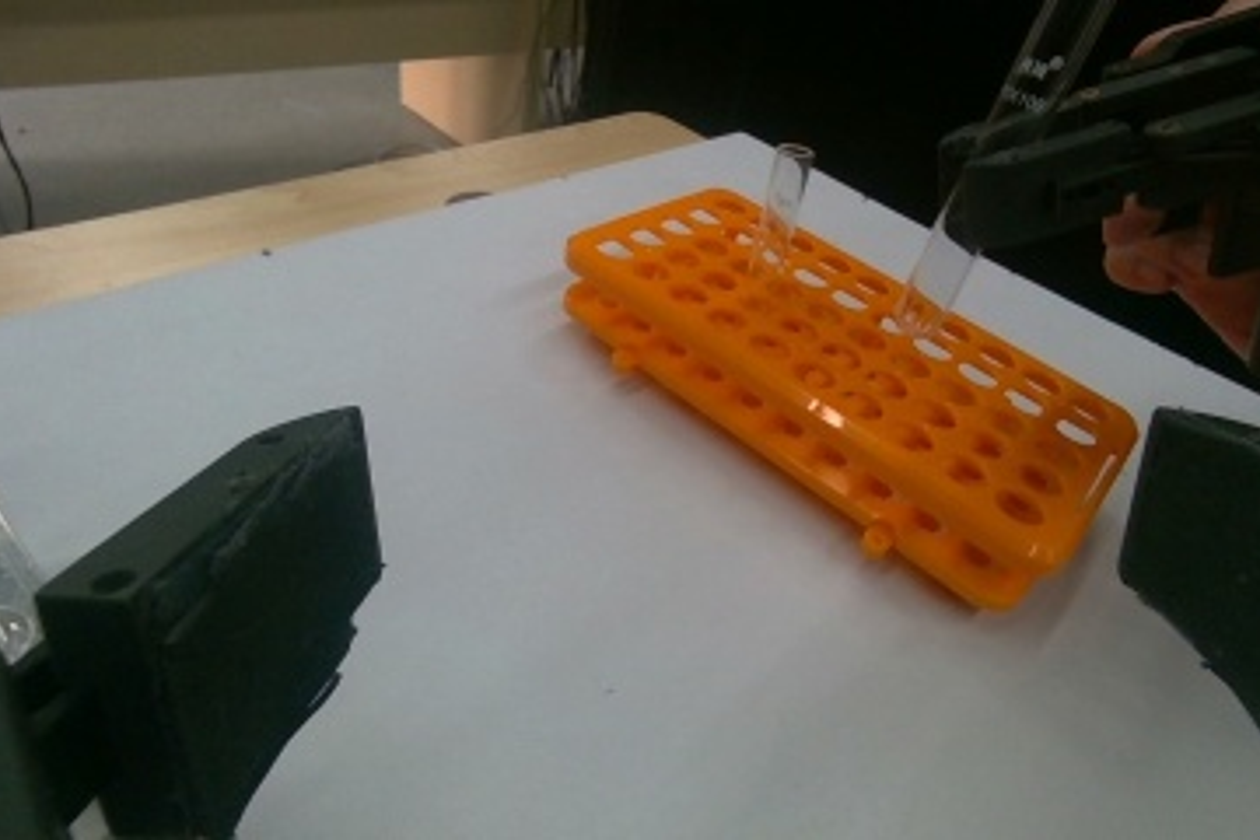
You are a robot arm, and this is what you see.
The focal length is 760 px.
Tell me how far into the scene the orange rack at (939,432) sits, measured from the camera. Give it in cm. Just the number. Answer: 29.2
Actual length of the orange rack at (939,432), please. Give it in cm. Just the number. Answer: 24.2
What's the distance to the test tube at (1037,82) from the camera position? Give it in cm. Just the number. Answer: 18.8
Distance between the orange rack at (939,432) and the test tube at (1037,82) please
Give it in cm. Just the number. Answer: 13.8
